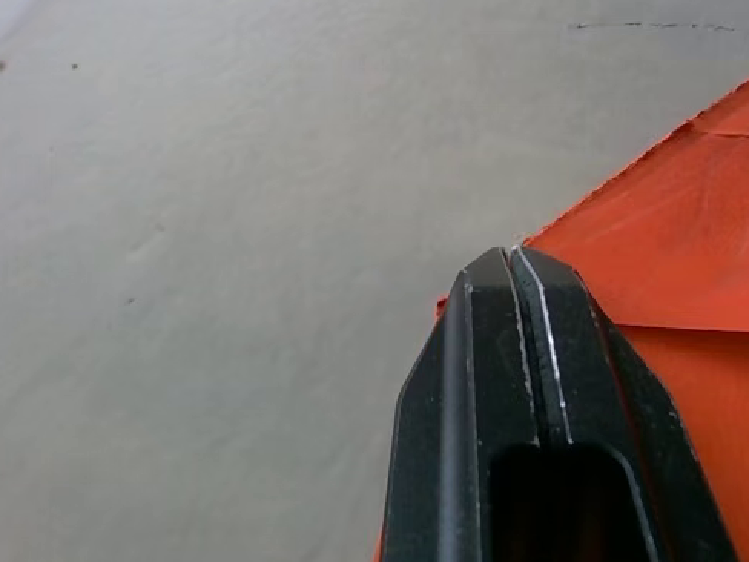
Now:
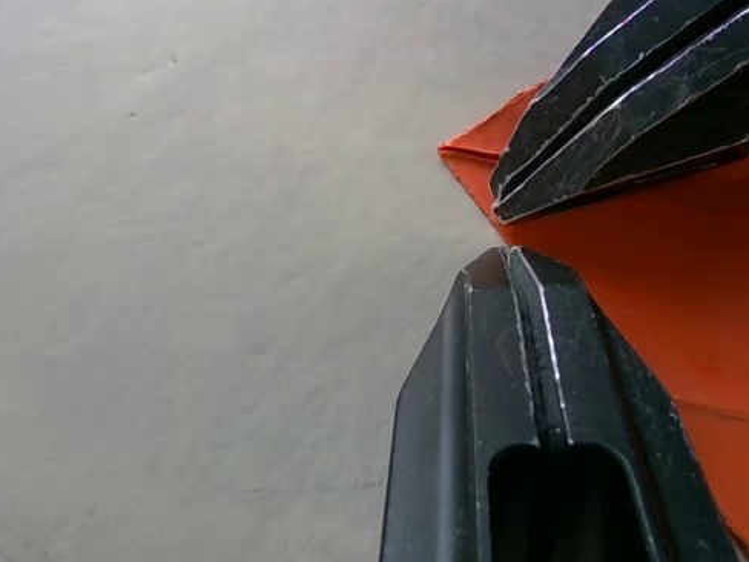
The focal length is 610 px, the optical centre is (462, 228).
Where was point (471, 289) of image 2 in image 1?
on the gripper
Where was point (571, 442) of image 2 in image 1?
on the gripper
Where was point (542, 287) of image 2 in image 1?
on the gripper
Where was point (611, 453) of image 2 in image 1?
on the gripper
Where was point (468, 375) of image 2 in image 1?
on the gripper
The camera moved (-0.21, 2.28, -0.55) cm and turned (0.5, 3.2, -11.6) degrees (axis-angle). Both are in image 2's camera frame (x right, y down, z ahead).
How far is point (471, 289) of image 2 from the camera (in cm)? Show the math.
Match in image 1: it moves with the camera, so can't triangulate
Estimated depth ≈ 7.5 cm
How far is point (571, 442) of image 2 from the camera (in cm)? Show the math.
Match in image 1: it moves with the camera, so can't triangulate
Estimated depth ≈ 5.7 cm
